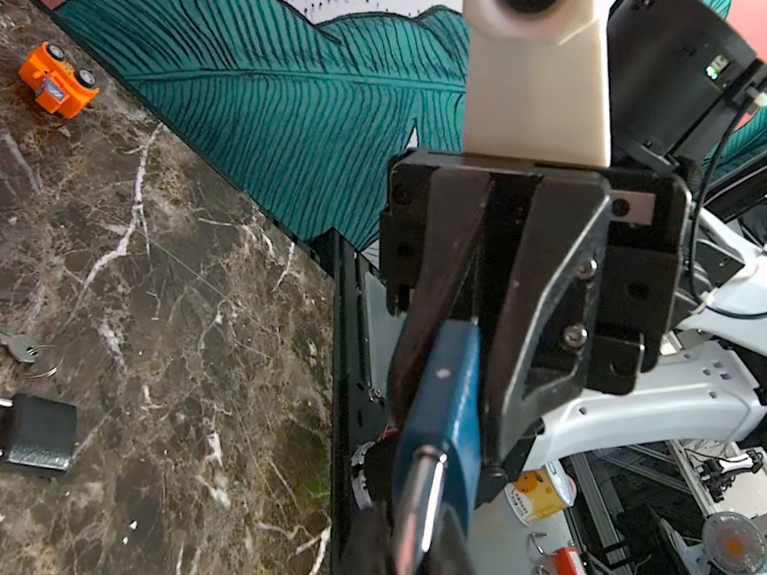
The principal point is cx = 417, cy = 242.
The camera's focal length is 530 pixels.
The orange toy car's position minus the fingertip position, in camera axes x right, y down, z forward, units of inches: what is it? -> [-9.1, -5.6, 10.7]
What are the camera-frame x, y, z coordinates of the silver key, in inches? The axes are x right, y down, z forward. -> [-7.6, 2.2, 10.6]
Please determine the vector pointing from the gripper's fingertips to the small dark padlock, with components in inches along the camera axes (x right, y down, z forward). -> [-6.6, 1.5, 5.9]
